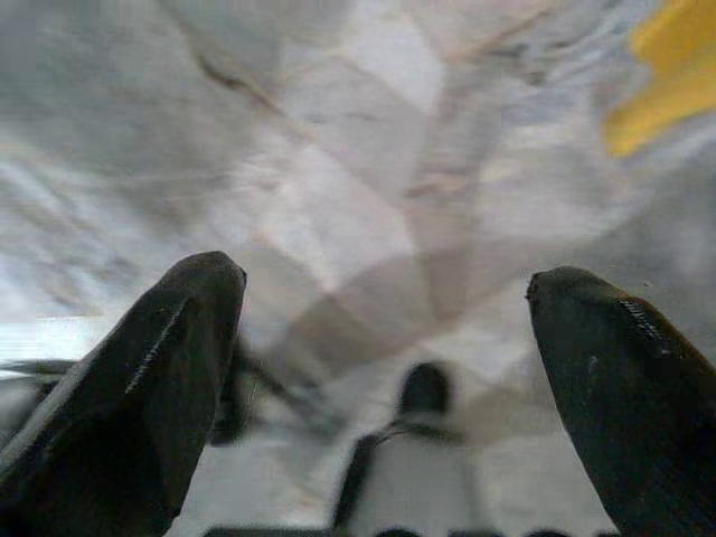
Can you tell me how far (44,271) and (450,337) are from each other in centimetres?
60.6

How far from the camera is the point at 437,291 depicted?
0.639 m

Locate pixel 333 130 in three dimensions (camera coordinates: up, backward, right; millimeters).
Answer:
(194, -653, -35)

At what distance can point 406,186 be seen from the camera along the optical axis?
644 millimetres

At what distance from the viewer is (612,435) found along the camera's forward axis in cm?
7.1

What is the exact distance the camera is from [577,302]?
8.1cm

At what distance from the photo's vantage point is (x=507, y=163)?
63.3 centimetres

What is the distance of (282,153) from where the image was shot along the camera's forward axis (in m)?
0.658

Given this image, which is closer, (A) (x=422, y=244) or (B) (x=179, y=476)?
(B) (x=179, y=476)

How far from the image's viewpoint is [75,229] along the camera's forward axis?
0.685 m

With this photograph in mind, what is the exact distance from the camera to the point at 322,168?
2.144 feet

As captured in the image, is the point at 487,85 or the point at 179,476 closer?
the point at 179,476

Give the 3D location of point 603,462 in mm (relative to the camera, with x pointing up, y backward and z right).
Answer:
(-32, -74, 40)

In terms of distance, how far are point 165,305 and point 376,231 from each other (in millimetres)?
580

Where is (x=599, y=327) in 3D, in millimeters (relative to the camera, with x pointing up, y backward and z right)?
(-10, -73, 39)

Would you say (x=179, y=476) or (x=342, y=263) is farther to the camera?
(x=342, y=263)

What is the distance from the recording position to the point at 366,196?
0.649 meters

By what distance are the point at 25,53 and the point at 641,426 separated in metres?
1.094

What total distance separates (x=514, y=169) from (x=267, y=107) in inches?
14.24

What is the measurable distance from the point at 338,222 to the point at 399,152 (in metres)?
0.131

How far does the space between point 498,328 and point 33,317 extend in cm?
67.9
